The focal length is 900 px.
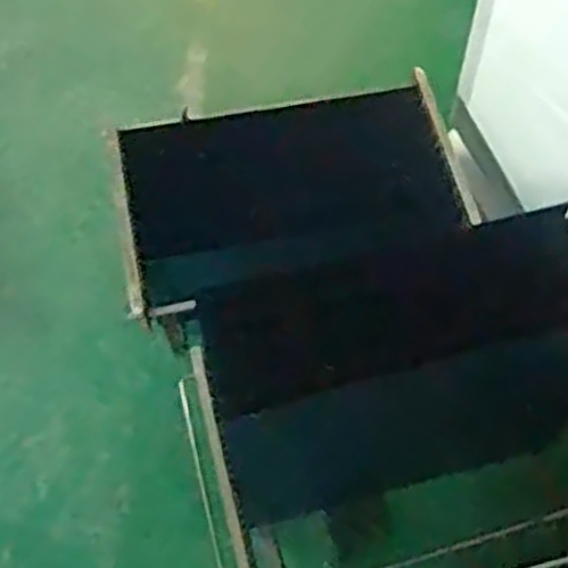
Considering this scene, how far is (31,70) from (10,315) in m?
0.581

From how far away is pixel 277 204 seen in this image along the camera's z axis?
1.554 metres

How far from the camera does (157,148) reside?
1.612 meters

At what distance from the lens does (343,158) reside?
1556mm

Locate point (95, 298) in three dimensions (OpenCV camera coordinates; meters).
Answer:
(-0.356, 0.025, 1.750)

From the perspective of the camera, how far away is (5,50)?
2.009 m

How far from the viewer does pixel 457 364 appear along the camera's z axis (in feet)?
4.933

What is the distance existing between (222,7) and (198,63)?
0.690 feet

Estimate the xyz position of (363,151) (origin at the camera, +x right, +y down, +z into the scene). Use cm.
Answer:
(14.1, -23.3, 155.1)

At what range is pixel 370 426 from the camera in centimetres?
154.7

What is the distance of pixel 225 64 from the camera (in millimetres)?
2049

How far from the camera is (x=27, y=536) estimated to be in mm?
1520

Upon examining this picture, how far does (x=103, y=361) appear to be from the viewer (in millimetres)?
1688

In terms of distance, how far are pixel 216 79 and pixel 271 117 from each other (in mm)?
450

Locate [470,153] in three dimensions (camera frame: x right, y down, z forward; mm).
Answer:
(392, -275, 1837)

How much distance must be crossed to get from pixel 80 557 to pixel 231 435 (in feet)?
1.000

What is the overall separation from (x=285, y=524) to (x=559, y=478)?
1.506ft

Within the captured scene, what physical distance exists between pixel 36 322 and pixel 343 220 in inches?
24.88
